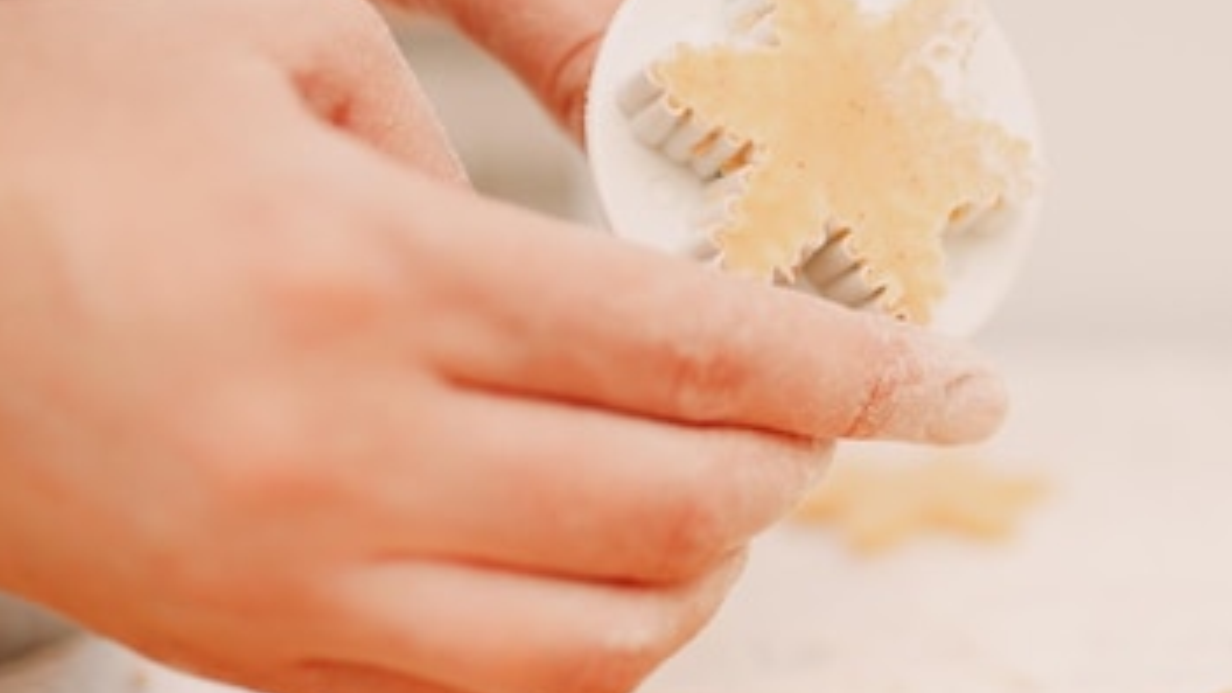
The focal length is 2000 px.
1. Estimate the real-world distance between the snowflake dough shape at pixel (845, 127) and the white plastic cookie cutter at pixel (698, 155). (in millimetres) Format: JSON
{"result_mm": 20}
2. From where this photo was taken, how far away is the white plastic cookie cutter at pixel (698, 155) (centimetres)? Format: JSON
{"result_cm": 27.2}
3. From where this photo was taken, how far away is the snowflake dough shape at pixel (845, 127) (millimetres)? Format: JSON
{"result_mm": 272}
